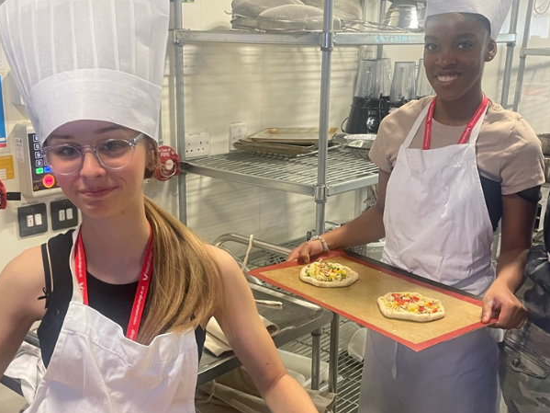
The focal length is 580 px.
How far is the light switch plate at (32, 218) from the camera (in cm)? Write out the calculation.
Edge pixels: (32, 204), (32, 236)
True size: about 9.8 cm
Size in the image = 236 - 204 = 32 px
Depth = focal length * true size / size in the image = 580 * 9.8 / 32 = 177.6 cm
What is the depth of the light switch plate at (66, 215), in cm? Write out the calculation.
Edge pixels: (64, 199), (64, 230)
True size: about 9.8 cm
Size in the image = 230 - 199 = 31 px
Depth = focal length * true size / size in the image = 580 * 9.8 / 31 = 183.4 cm
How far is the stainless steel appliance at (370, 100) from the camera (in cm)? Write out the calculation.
Edge pixels: (379, 58), (363, 133)
True size: about 33.5 cm
Size in the image = sqrt((379 - 363)^2 + (133 - 58)^2) = 77 px
Depth = focal length * true size / size in the image = 580 * 33.5 / 77 = 252.3 cm
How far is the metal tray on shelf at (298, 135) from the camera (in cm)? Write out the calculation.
Edge pixels: (249, 136), (333, 136)
True size: about 33.6 cm
Size in the image = 333 - 249 = 84 px
Depth = focal length * true size / size in the image = 580 * 33.6 / 84 = 232.0 cm
